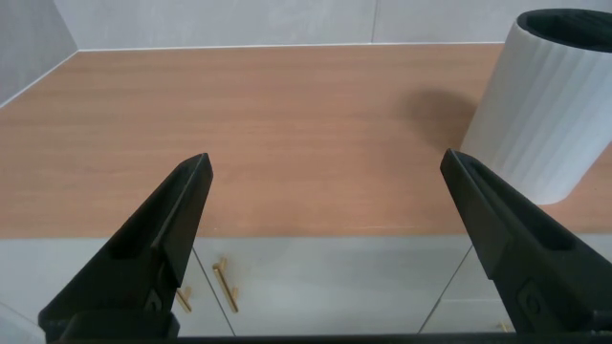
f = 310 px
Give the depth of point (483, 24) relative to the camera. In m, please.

Around 0.768 m

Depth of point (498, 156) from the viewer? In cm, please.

Around 36.6 cm

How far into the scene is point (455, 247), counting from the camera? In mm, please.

Around 404 mm

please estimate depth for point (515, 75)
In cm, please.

Around 32.1 cm

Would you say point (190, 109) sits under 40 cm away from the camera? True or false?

False

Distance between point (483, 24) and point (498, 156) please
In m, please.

Around 0.578 m

